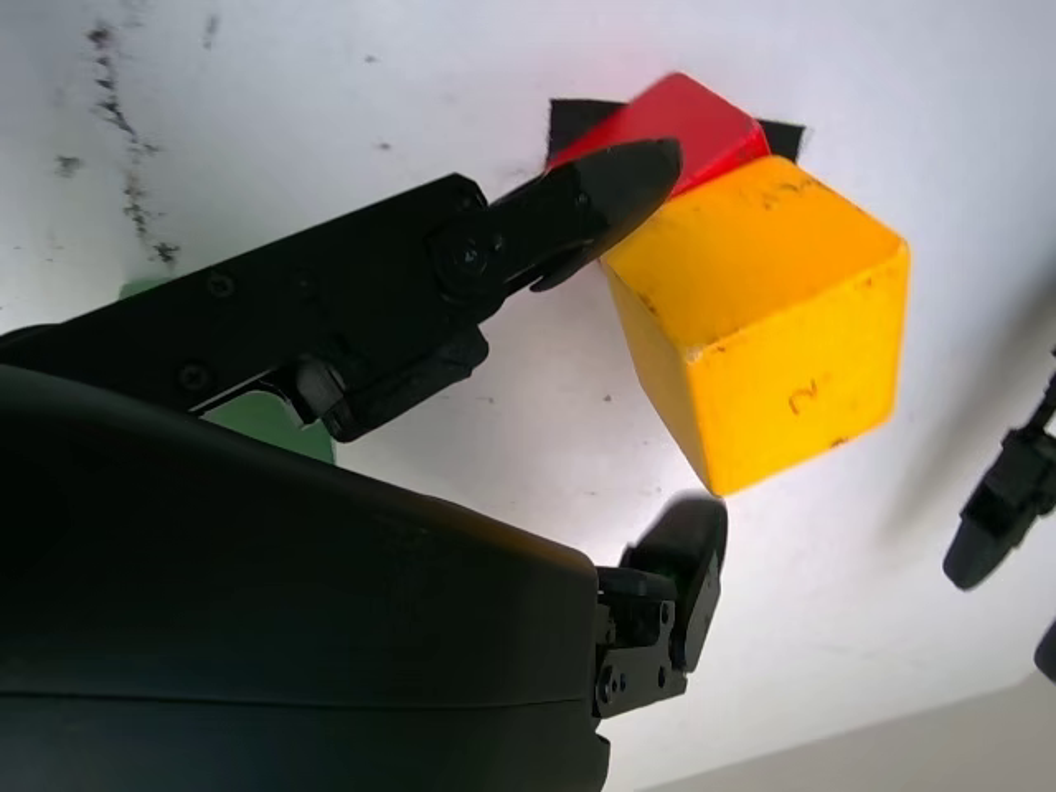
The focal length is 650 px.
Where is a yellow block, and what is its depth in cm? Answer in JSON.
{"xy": [761, 287], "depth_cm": 12.4}
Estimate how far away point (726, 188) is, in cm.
14.5
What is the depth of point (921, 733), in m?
0.741
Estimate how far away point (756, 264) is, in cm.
12.8
